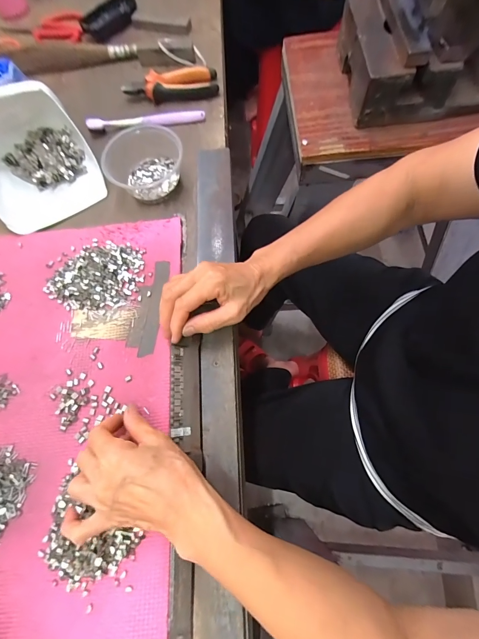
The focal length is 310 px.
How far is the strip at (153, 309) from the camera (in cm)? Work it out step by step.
Edges: (162, 261), (144, 356)
Physical size parallel to the image plane ≈ 11.9 cm
Size in pixels = sqrt((162 - 144)^2 + (356 - 261)^2) = 97 px
Depth = focal length * physical size / size in pixels = 310 * 11.9 / 97 = 38.0 cm
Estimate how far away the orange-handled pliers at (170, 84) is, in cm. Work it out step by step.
Edges: (121, 89), (216, 80)
Physical size parallel to the image plane ≈ 15.6 cm
Size in pixels = sqrt((216 - 121)^2 + (89 - 80)^2) = 95 px
Depth = focal length * physical size / size in pixels = 310 * 15.6 / 95 = 50.9 cm
